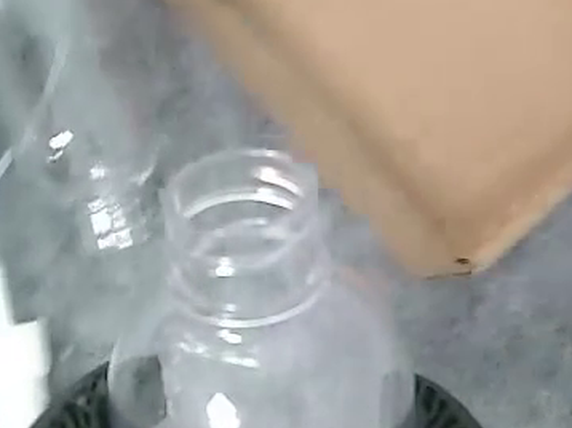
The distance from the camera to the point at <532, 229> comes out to 0.254 meters.
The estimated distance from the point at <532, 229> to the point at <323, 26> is 0.102 meters.
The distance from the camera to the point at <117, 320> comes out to 0.234 meters.
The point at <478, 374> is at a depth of 0.243 meters.
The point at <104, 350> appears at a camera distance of 0.232 meters.
